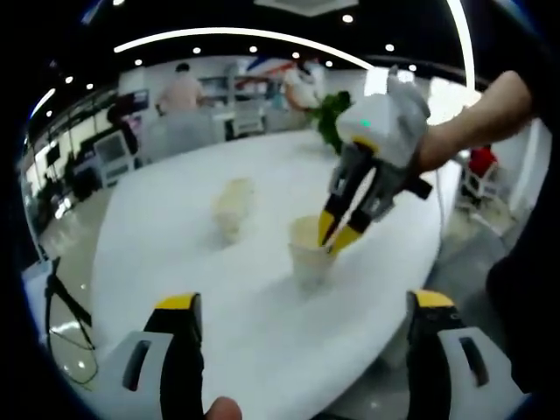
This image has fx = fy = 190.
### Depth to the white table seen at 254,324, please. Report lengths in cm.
Roughly 23.5 cm

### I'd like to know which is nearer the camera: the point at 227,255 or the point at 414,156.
The point at 414,156

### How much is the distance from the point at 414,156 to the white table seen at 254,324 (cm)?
Roughly 30.3 cm

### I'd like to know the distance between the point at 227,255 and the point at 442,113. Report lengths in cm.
Roughly 549.9 cm

